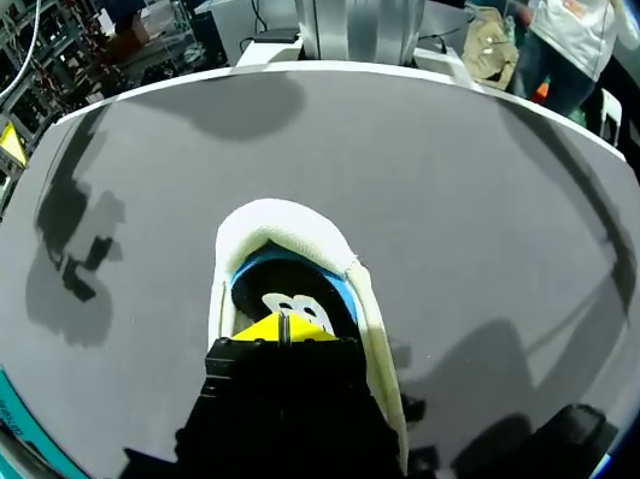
The point at (131,49) sits 193.7 centimeters from the camera.
The camera is separated from the point at (265,88) by 29.0 centimeters.
The scene depth at the point at (311,140) is 24.8 centimeters.
The depth of the point at (159,58) is 173.1 centimeters.
The point at (150,66) sits 159.1 centimeters from the camera.
The camera's distance to the point at (84,145) comes out to 28.9 centimeters.
In camera coordinates, the point at (353,23) has a depth of 41.9 centimeters.
